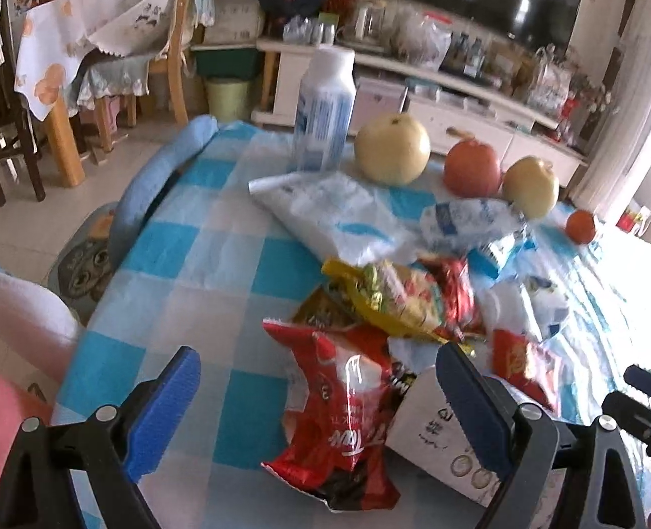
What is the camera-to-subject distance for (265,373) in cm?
16.7

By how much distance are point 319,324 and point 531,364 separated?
152mm

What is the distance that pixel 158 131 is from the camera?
1.232 m

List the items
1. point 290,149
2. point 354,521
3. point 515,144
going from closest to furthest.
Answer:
point 354,521
point 290,149
point 515,144

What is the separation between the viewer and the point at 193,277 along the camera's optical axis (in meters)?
0.203

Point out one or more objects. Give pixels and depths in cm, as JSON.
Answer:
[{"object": "carton", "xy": [443, 442], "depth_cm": 11.9}, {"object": "checked counter", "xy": [181, 257], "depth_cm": 21.3}, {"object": "crumpled red snack bag", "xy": [340, 412], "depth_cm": 12.8}]

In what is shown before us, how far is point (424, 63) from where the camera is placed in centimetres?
100.9

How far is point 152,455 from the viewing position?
2.50 inches

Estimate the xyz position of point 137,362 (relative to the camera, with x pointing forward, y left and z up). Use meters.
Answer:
(0.153, 0.112, -0.059)

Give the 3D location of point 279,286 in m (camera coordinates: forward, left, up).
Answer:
(0.210, 0.032, -0.015)

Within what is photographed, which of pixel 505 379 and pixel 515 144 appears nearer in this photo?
pixel 505 379

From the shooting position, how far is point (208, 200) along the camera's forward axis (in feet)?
0.859

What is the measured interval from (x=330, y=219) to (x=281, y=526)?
208mm

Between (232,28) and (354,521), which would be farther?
(232,28)

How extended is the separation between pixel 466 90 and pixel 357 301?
1325mm

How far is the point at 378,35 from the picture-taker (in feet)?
3.308

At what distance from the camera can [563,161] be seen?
123.0 cm
